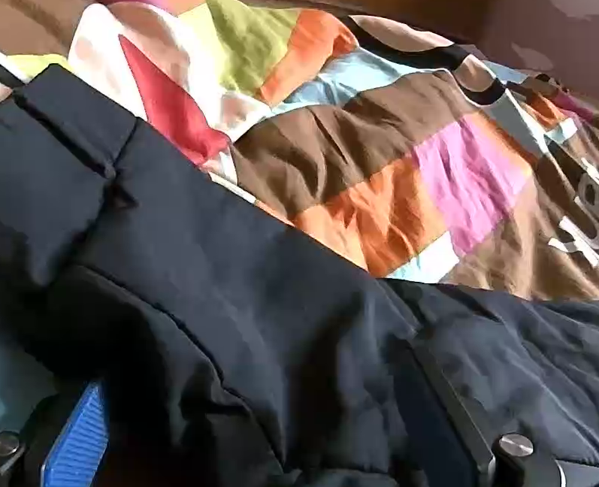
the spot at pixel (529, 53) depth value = 113.0 centimeters.
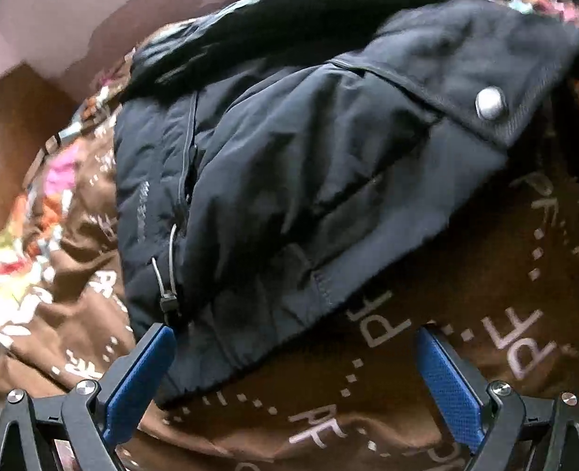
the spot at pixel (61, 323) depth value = 21.0 centimeters.
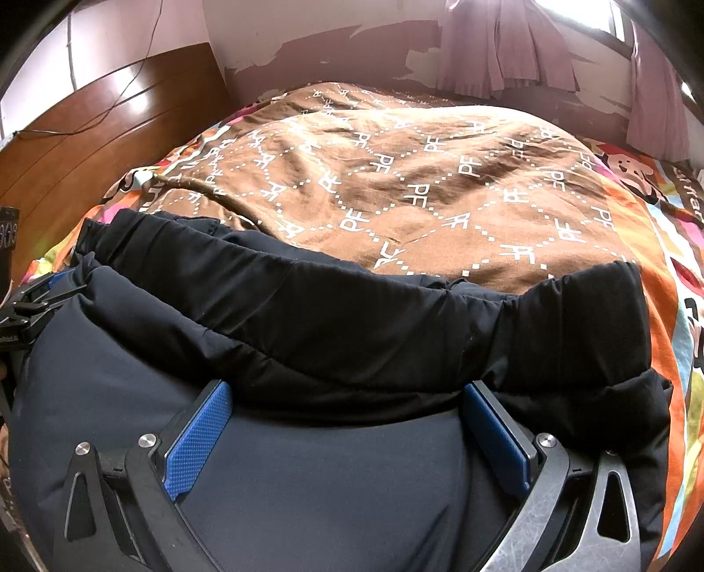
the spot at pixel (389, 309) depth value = 11.2 centimeters.
